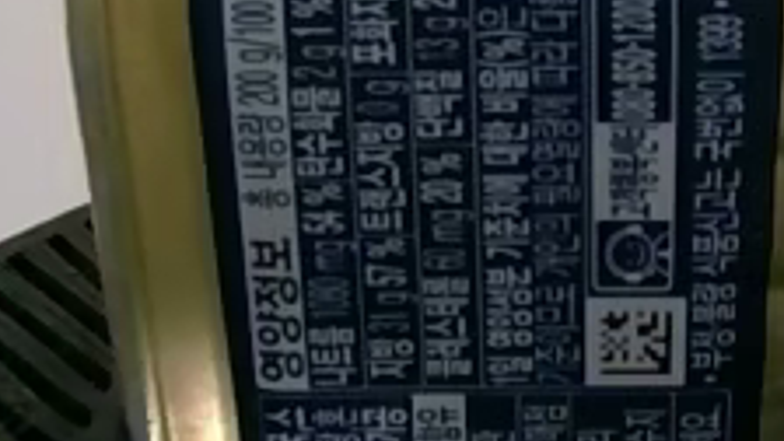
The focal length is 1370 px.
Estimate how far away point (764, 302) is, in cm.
9.6
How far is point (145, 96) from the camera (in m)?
0.090
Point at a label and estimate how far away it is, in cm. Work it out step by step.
Pixel: (491, 26)
Endpoints: (229, 318), (764, 318)
Span in pixels = 764 - 229 = 535 px
True span ≈ 3.7 cm
Distance from the camera = focal length · true span / span in pixels = 1370 · 3.7 / 535 = 9.5 cm
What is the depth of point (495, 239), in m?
0.094
